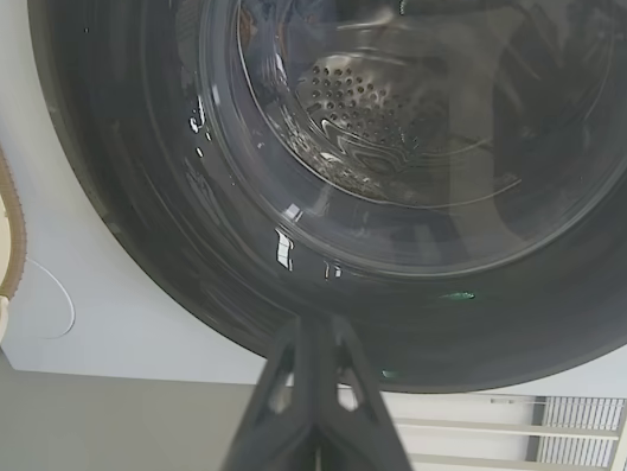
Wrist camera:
### What is the distance between the camera and pixel (363, 286)?
[1] 26.8 cm
[2] 44.2 cm
2

### Let me know the depth of pixel (243, 170).
[1] 42.2 cm
[2] 69.1 cm
1

### Along the viewing direction, how far away is pixel (435, 298)?
[1] 43.2 cm
[2] 88.6 cm
1

### For this photo, is pixel (375, 190) or pixel (208, 52) closer to the camera?
[1] pixel (375, 190)
[2] pixel (208, 52)
2

### Tell me how far into the scene pixel (254, 176) sits, measured from the camera.
[1] 42.6 cm
[2] 16.4 cm
[3] 26.5 cm
[4] 68.7 cm
1

### Where along the depth axis is pixel (10, 239), counting from the camera?
[1] 46.1 cm
[2] 91.4 cm
[3] 23.3 cm
1

### Please compute the straight-line distance between pixel (254, 176) and pixel (243, 170). [centimeters]
0.9 cm.

